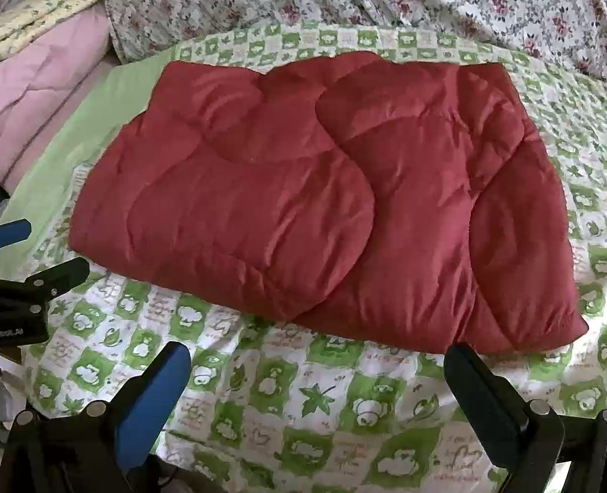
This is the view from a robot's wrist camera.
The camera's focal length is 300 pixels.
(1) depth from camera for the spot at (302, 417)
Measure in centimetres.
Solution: 19.1 centimetres
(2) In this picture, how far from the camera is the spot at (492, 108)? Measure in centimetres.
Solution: 20.5 centimetres
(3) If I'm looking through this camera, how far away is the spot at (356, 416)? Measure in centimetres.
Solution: 17.9 centimetres
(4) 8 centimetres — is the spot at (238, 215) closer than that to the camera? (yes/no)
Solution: No
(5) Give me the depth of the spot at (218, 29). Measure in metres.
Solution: 0.569 metres
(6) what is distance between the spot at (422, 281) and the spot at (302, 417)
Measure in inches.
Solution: 5.1 inches
